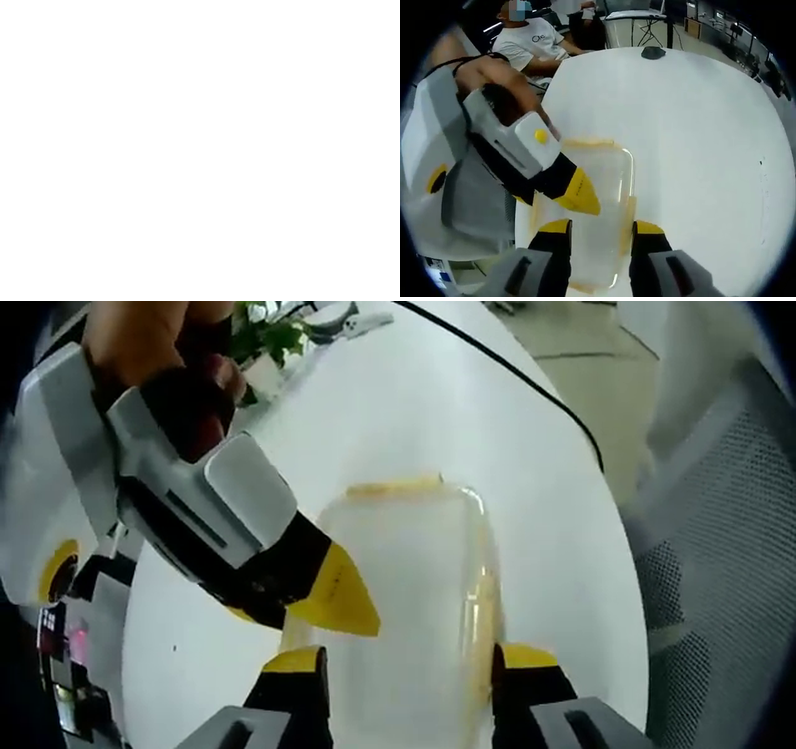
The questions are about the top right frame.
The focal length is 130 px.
How much farther the table located at [697, 124] is than the container located at [596, 244] from the camera: 0.03 metres.
The range from the camera to the point at [607, 250] is 0.16 metres.
The point at [529, 223] sits 0.20 metres from the camera.
Looking through the camera, the point at [618, 172] is about 0.21 metres away.
The estimated depth of the point at [630, 55] from the camera is 0.33 metres.
The camera depth at the point at [664, 115] is 0.22 metres.
